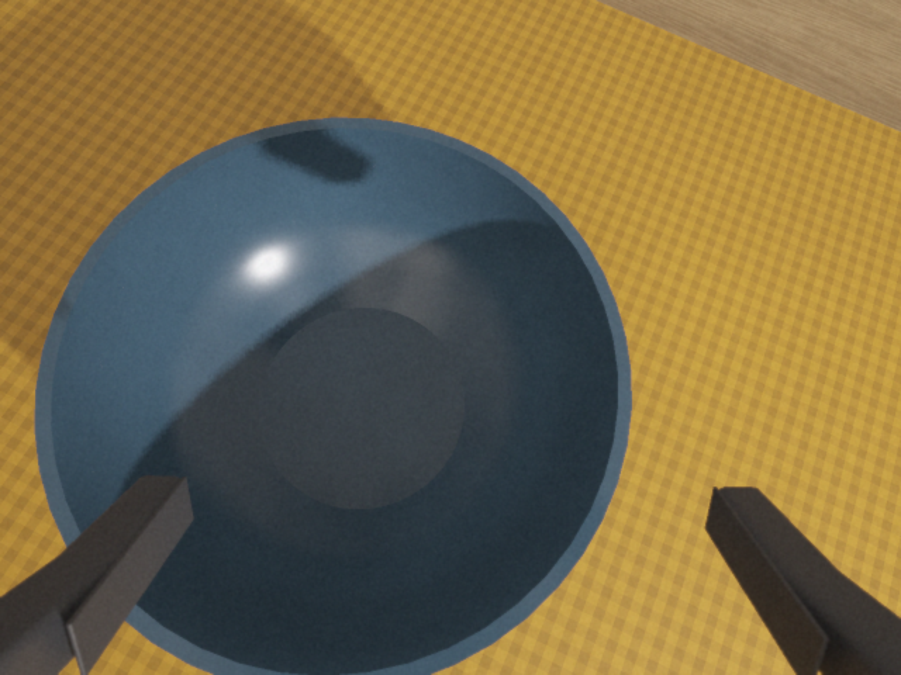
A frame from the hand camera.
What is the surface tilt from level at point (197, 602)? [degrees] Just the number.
77
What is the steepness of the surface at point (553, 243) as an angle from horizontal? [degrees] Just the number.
87
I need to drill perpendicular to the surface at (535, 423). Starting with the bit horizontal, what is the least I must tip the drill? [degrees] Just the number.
41
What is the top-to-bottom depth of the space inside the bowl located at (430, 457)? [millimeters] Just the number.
65
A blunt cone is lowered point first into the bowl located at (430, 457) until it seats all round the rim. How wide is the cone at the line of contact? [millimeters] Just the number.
161
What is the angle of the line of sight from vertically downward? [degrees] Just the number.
18
